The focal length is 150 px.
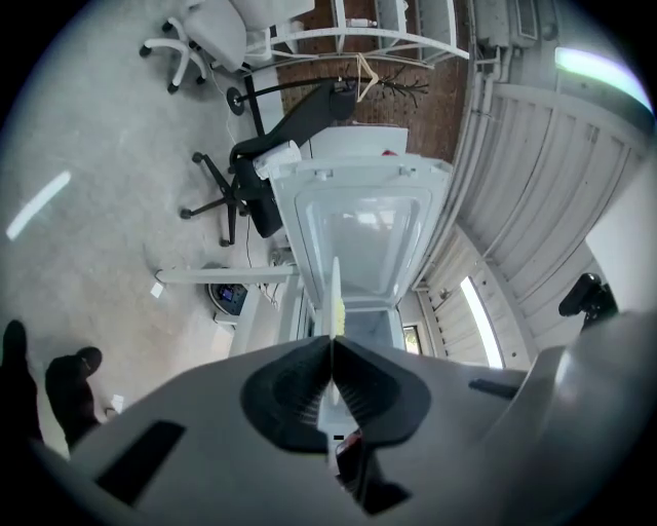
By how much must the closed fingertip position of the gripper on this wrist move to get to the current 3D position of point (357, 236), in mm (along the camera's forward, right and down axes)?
(131, 34, -92)

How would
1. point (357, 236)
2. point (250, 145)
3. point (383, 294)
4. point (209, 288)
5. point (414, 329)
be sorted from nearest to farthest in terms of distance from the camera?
1. point (357, 236)
2. point (383, 294)
3. point (250, 145)
4. point (209, 288)
5. point (414, 329)

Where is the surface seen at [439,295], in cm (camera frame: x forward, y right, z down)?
(261.8, 212.2, 67.6)

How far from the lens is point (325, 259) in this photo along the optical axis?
0.916 feet

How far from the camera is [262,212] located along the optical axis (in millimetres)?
743

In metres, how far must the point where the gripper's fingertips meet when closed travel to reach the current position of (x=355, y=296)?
0.255

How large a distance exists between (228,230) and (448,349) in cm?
356.1

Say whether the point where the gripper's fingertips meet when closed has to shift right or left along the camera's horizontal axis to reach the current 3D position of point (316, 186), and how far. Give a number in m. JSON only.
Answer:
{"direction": "left", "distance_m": 0.026}

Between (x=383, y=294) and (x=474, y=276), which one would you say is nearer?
(x=383, y=294)

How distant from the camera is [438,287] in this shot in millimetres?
2660

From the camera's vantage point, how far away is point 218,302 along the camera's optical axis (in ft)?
2.636

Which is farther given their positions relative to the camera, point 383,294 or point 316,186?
point 383,294

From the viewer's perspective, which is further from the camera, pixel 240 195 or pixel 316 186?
pixel 240 195

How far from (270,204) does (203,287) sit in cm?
62.2

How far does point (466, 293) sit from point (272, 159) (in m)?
2.735

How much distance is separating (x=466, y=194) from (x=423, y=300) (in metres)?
2.285

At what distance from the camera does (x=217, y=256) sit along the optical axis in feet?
2.937

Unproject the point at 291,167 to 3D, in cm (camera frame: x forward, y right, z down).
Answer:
(17.0, -4.9, -11.4)

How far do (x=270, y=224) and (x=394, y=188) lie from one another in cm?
75.3

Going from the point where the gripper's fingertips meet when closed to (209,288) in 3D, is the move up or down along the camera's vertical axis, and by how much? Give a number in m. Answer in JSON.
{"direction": "down", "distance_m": 0.112}

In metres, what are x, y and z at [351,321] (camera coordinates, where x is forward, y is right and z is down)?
(0.472, 0.065, 0.193)

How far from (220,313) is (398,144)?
202.5 centimetres

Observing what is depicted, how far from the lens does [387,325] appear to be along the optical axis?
361 millimetres

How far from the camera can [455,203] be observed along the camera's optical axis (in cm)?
171.1

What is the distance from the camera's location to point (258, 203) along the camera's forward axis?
0.714 m

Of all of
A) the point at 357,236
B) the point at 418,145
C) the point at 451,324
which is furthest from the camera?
the point at 451,324

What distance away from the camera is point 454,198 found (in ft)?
5.724
